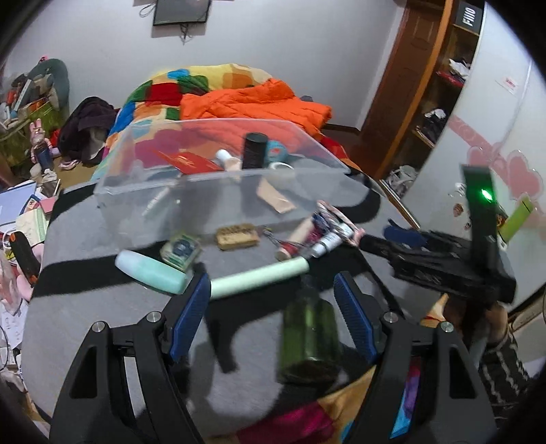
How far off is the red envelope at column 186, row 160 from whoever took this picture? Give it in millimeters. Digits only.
215
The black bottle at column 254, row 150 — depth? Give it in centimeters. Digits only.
19.7
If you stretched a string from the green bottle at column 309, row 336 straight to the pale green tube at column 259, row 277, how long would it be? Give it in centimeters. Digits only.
7.2
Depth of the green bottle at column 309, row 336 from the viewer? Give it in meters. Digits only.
0.115
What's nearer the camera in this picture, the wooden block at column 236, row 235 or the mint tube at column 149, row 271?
mint tube
